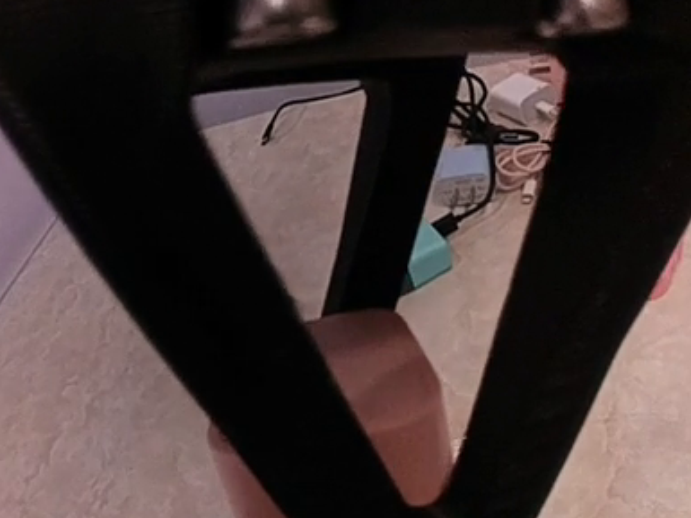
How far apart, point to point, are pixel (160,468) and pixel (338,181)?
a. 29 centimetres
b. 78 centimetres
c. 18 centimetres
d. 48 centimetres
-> a
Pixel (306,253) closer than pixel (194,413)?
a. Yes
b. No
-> b
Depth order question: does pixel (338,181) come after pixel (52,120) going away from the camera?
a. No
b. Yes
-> b
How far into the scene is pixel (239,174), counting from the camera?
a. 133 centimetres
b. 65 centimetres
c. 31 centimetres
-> b
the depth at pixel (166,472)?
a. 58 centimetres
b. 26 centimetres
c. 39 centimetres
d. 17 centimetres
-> c
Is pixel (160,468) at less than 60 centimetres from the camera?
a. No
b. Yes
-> b
